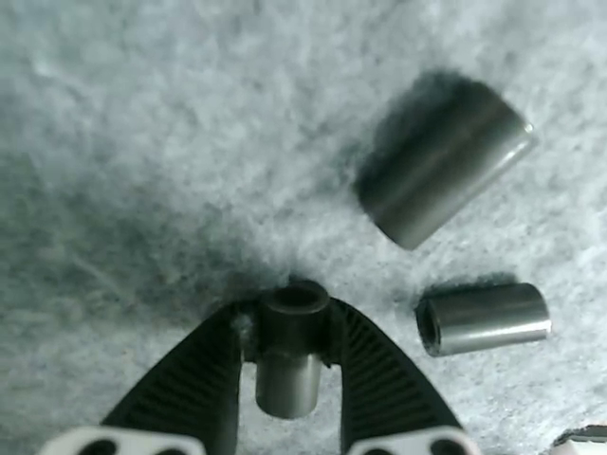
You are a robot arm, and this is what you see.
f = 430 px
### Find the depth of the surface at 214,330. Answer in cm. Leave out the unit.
10.0

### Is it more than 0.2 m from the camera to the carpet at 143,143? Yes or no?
no

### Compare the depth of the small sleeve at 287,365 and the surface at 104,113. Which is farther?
small sleeve at 287,365

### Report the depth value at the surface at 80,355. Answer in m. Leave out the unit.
0.117

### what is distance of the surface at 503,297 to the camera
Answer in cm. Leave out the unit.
12.3

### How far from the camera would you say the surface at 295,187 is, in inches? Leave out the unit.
3.8

